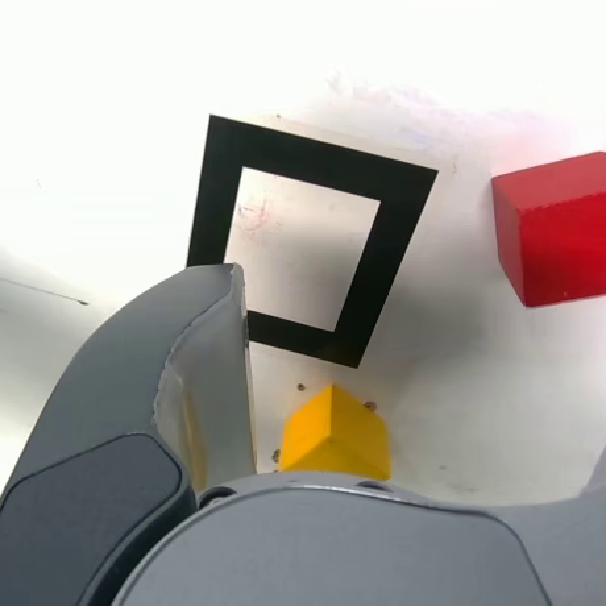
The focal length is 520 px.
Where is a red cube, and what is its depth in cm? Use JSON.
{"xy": [573, 218], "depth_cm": 17.2}
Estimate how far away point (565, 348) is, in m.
0.240
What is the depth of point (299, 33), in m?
0.193
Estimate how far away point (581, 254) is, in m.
0.178
